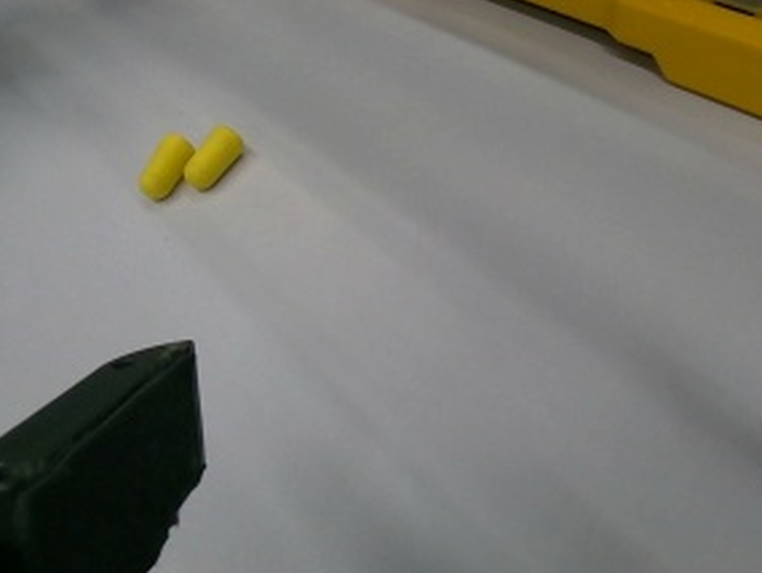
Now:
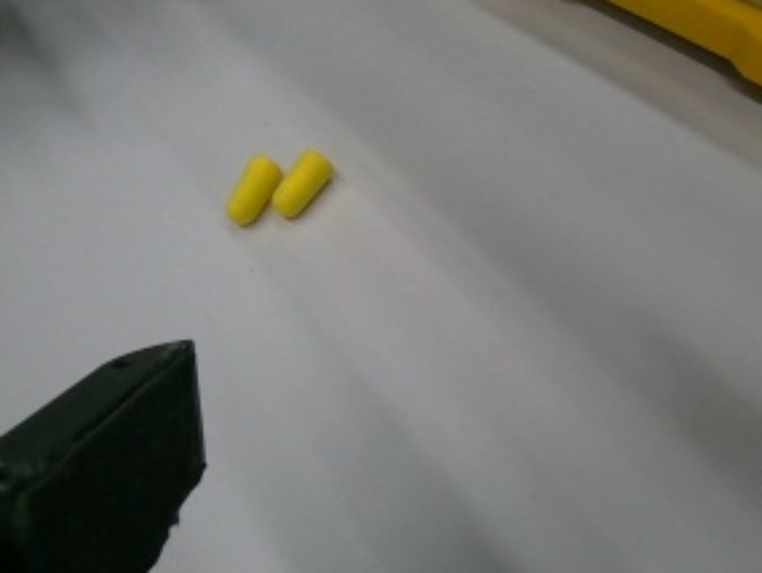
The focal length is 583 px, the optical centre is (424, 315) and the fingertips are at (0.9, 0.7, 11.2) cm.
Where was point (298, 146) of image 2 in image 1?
[208, 123]
